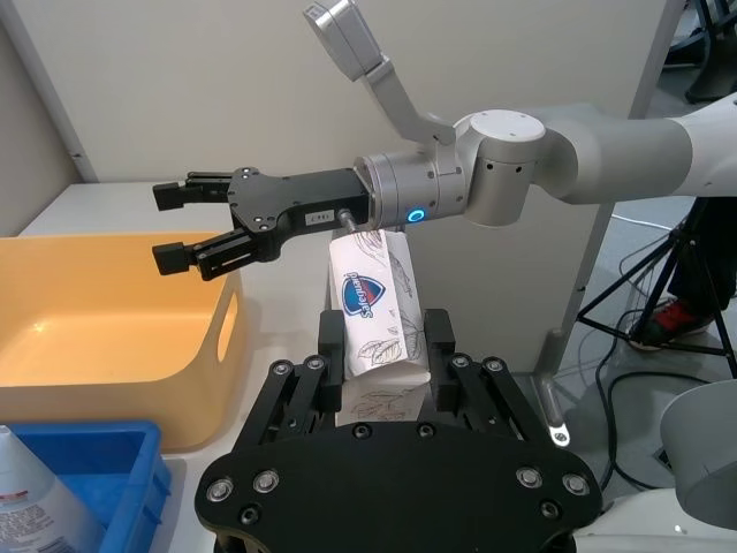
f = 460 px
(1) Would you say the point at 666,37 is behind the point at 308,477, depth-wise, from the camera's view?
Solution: Yes
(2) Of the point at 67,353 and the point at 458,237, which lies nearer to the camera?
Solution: The point at 67,353
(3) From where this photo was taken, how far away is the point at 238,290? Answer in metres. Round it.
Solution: 0.49 metres
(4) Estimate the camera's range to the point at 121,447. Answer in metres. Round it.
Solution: 0.37 metres
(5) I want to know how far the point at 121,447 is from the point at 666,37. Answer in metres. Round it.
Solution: 0.93 metres
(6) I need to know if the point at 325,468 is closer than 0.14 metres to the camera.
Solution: Yes
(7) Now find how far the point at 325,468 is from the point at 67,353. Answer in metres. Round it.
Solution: 0.52 metres
